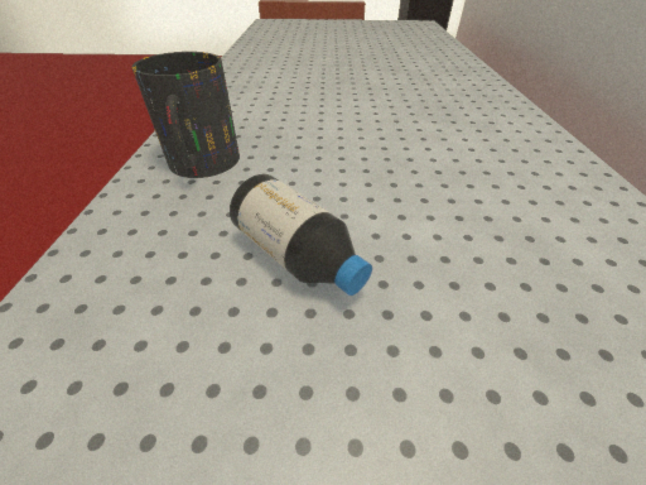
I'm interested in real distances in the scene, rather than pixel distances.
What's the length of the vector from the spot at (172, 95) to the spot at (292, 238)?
~215 millimeters.
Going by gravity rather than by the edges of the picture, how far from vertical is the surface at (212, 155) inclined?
~0°.
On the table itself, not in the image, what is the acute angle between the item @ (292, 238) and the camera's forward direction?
~44°.
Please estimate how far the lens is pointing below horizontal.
~44°.
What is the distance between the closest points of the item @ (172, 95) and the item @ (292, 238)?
~105 millimeters.
